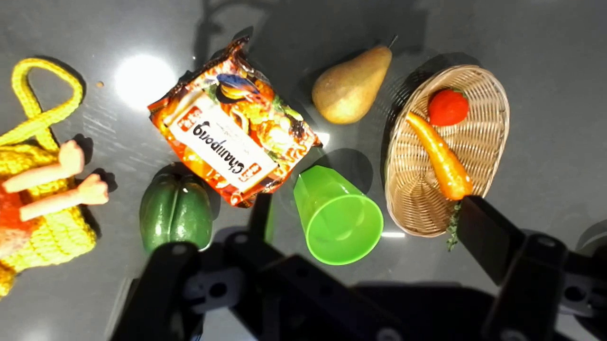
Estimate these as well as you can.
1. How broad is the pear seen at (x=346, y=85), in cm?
5.8 cm
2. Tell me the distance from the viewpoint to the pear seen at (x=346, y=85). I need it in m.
0.362 m
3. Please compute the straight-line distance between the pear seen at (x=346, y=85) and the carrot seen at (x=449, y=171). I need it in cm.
18.9 cm
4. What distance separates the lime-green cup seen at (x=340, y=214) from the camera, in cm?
42.5 cm
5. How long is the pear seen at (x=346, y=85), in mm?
85 mm
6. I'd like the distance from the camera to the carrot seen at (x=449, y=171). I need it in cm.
44.8 cm
